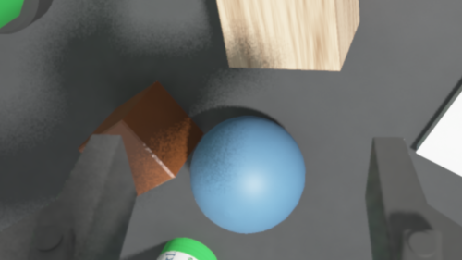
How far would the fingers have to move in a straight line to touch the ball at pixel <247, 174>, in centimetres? 19.5
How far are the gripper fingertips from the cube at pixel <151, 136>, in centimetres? 24.2
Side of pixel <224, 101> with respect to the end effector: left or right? left
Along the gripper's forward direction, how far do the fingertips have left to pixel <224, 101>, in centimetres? 19.5
